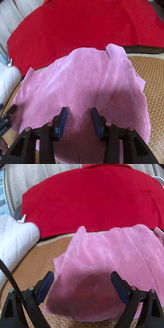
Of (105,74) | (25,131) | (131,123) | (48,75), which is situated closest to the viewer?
(25,131)

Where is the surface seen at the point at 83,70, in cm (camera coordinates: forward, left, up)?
(18.0, -0.3, 2.6)

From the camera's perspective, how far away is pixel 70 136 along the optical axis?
0.097 m

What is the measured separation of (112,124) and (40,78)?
0.835 feet

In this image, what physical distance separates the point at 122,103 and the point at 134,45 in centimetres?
31.5

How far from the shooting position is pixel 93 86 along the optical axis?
0.153 m

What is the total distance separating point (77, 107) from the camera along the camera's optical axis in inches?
5.11

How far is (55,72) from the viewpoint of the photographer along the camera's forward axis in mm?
225

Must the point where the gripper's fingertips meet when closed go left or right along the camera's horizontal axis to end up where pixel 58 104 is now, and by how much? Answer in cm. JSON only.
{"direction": "left", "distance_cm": 3.8}

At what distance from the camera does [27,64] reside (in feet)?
1.538

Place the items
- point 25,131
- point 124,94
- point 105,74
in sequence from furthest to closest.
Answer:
1. point 105,74
2. point 124,94
3. point 25,131

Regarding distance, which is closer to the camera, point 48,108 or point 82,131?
point 82,131

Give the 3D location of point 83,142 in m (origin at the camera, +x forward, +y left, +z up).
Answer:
(0.087, -0.004, -0.088)

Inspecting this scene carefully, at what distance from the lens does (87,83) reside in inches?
6.18

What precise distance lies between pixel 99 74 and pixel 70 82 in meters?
0.067

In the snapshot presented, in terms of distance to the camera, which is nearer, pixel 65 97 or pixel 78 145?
pixel 78 145

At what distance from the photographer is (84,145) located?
3.30 inches

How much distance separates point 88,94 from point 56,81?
0.289 ft

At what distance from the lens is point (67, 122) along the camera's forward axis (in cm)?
11.4

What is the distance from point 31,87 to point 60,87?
143 millimetres

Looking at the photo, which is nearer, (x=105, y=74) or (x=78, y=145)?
(x=78, y=145)

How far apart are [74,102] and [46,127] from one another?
7.5 centimetres

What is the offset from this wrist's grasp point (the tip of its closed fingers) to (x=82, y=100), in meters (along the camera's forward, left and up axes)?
(0.011, -0.006, 0.013)

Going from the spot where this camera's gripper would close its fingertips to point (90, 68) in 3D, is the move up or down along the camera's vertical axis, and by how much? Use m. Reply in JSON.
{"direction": "up", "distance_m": 0.078}

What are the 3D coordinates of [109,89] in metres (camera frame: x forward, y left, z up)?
(0.140, -0.052, -0.014)

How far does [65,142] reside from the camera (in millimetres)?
88

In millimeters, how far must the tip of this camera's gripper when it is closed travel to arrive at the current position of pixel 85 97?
26
